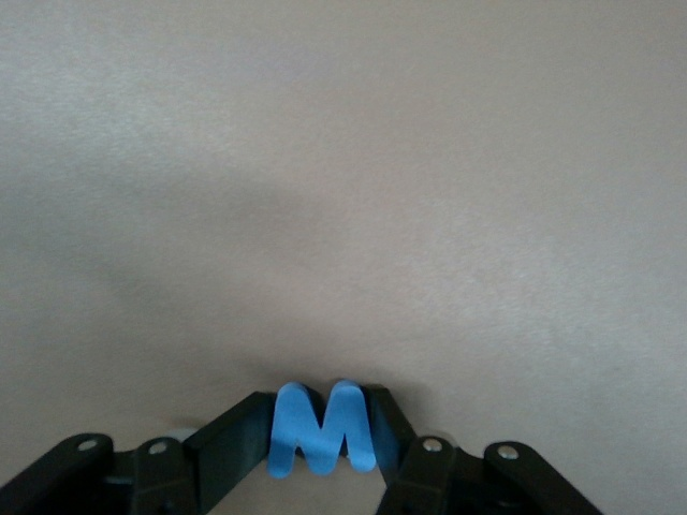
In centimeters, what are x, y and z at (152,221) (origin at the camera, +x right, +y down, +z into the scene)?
(-6.8, -1.4, 14.6)

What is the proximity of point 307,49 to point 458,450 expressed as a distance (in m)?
0.138

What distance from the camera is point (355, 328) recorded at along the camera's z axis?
15.0 cm

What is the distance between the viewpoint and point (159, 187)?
0.477 ft

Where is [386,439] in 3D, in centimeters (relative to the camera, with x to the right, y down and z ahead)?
(1.2, 5.3, 12.4)

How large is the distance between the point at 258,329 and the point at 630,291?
0.453 ft

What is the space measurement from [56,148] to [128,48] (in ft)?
0.141

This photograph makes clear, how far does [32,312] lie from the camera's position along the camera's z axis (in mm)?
145

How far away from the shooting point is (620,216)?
0.153 m

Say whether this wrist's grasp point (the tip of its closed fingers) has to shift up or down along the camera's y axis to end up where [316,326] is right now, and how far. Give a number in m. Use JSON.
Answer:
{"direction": "up", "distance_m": 0.039}

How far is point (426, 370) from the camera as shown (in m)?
0.152

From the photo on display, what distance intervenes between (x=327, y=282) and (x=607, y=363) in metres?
0.109

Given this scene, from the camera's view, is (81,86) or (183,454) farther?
(81,86)

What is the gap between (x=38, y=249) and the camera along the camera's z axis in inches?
5.68

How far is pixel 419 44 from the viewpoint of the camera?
0.148 meters

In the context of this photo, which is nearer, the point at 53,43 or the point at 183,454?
the point at 183,454

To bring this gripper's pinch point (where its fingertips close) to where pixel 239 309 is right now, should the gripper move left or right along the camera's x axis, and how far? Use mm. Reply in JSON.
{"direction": "left", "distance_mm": 28}

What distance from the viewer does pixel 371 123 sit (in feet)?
0.485

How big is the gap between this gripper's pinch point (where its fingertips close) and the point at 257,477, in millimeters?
31

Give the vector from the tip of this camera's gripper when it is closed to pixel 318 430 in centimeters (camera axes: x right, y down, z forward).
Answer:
(0.1, -0.5, -2.3)

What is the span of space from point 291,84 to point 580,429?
0.165 m

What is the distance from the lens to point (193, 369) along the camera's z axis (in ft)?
0.486

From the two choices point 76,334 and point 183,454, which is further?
point 76,334

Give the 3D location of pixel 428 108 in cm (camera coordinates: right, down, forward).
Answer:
(2.9, -5.5, 14.8)

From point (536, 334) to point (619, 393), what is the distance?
0.040 metres
